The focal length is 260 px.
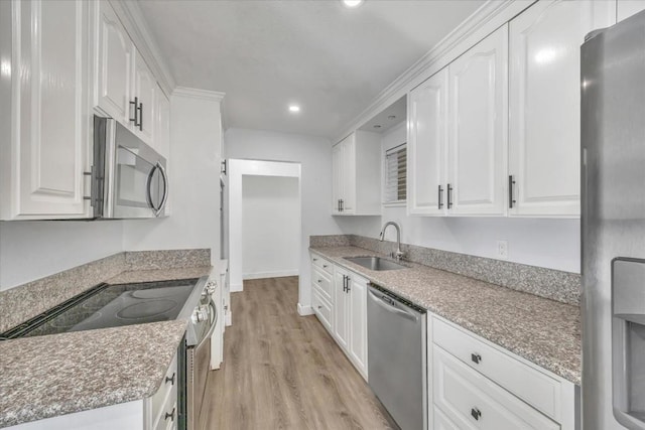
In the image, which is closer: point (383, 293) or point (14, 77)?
point (14, 77)

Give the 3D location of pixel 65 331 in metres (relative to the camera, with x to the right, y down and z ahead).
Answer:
(-1.02, 0.47, 1.04)

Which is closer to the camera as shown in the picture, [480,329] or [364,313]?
[480,329]

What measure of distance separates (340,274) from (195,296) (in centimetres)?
134

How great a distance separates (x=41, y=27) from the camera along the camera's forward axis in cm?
76

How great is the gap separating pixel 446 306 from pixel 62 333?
1.58 meters

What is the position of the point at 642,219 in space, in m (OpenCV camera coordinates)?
(0.55, 0.01, 0.45)

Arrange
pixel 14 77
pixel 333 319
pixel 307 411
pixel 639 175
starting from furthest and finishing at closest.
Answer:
pixel 333 319 > pixel 307 411 > pixel 14 77 > pixel 639 175

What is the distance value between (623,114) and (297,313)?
11.6 ft

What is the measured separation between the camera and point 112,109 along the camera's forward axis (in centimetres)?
117

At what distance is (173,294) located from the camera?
1.55 meters

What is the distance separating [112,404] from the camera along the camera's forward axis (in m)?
0.66

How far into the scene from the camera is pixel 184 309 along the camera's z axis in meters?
1.27

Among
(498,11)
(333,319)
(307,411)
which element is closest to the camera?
(498,11)

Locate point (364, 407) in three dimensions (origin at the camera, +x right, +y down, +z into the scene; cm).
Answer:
(29, 136, 184)

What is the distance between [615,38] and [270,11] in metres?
1.42

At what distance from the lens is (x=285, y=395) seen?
197 cm

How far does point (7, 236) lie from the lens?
1.04 meters

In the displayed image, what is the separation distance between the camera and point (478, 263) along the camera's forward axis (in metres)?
1.75

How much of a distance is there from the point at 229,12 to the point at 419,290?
6.08 feet

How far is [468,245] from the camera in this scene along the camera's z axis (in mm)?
1860

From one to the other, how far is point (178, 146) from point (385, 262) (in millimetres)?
2174

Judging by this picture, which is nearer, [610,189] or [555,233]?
[610,189]
